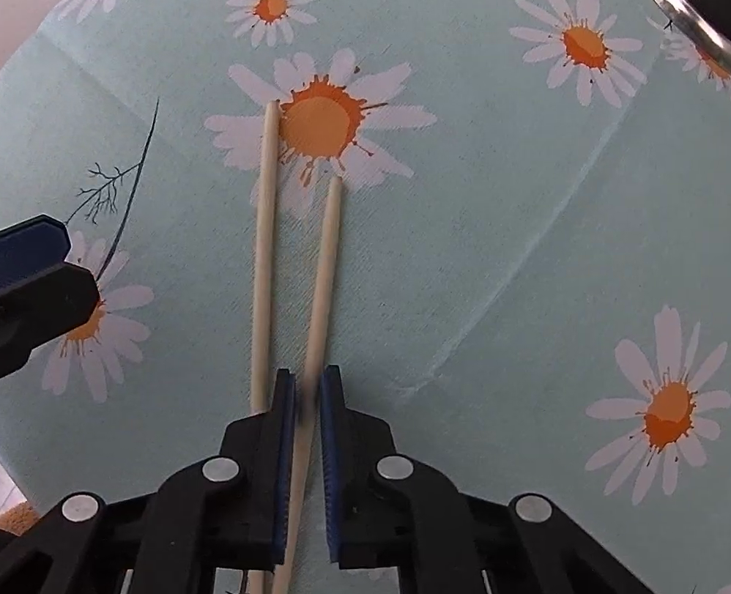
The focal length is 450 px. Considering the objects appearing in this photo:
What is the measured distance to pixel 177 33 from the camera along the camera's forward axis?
138mm

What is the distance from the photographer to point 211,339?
5.21 inches

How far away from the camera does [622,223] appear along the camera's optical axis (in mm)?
131

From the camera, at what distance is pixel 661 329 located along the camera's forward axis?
0.422 ft

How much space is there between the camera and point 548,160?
0.434 ft

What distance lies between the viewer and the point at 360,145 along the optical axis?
0.134 m

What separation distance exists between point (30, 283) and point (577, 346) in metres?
0.153

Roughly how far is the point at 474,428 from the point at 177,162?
0.416 feet

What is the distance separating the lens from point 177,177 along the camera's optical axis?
13.5cm

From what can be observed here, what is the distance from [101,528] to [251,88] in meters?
0.134

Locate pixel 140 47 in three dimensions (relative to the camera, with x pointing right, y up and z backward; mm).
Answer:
(-84, 97, -138)

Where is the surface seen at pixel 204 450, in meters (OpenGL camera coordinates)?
(-0.050, -0.050, -0.131)

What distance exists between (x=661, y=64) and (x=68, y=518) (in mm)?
226

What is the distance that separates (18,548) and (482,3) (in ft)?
0.654

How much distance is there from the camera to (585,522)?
12.6cm

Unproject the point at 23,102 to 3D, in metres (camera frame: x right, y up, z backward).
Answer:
(-0.145, 0.084, -0.139)

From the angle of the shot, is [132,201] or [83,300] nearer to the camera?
[83,300]

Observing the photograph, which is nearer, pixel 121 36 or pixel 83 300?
pixel 83 300

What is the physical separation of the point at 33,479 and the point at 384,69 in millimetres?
202

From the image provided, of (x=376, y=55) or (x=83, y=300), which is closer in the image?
(x=83, y=300)

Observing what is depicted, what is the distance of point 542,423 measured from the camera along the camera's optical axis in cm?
12.9
